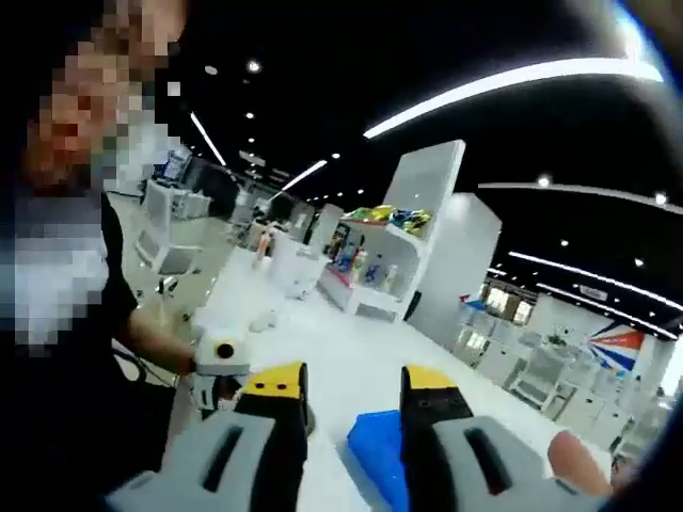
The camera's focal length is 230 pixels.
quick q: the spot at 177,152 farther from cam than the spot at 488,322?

yep

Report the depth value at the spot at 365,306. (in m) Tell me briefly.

I'd say 1.5 m.

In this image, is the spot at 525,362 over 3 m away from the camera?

nope

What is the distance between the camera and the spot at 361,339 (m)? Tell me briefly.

Around 0.9 m.

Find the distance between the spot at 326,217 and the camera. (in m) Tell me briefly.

It's about 7.4 m away.

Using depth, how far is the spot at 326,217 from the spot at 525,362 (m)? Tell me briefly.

I'd say 6.9 m.

